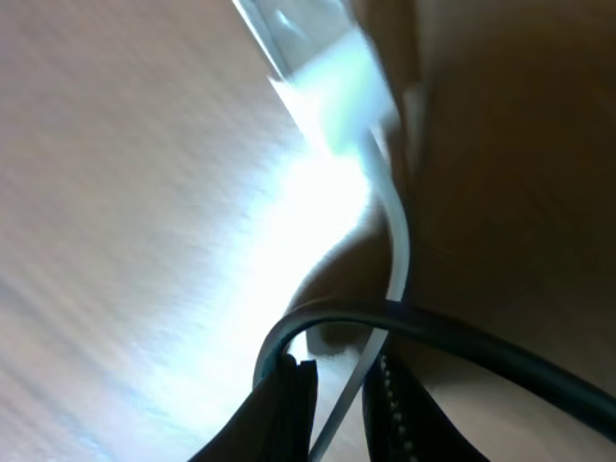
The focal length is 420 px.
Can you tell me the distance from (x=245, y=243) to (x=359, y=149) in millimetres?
36

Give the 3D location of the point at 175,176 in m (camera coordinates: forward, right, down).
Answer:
(0.096, -0.029, -0.012)

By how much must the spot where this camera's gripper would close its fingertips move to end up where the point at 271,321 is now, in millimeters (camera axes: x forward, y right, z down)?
(10, -15, -11)

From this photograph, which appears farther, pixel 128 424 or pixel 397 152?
pixel 128 424

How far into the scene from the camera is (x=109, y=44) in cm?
8.7

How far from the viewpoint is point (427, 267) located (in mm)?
82

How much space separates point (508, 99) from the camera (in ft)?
0.212

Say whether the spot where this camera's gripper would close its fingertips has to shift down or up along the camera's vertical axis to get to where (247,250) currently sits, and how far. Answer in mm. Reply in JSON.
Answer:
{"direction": "up", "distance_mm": 29}

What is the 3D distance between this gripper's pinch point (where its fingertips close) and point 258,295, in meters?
0.027

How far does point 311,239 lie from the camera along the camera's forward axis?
9.0cm

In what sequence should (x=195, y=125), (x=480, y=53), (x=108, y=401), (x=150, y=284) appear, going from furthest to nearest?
(x=108, y=401), (x=150, y=284), (x=195, y=125), (x=480, y=53)

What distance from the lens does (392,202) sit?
79 millimetres

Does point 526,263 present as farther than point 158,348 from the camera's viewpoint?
No

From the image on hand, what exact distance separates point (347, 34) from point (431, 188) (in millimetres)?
30

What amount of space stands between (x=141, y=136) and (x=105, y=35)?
21 millimetres

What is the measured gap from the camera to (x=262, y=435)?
62 millimetres

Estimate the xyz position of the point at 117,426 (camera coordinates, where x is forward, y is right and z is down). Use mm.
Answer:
(156, -69, 71)

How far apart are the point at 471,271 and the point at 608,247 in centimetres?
2.4

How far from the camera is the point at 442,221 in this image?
7.7cm

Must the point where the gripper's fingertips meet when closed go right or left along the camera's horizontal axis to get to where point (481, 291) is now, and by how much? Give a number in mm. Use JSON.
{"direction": "right", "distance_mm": 28}

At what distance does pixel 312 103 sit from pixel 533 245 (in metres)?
0.048

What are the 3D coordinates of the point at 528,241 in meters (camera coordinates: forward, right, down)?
(0.073, 0.040, 0.002)

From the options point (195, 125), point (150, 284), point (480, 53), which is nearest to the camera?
point (480, 53)

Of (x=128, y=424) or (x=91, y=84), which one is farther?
(x=128, y=424)

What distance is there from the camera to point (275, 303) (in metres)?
0.102

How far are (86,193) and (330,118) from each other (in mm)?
68

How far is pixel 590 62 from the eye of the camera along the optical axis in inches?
2.30
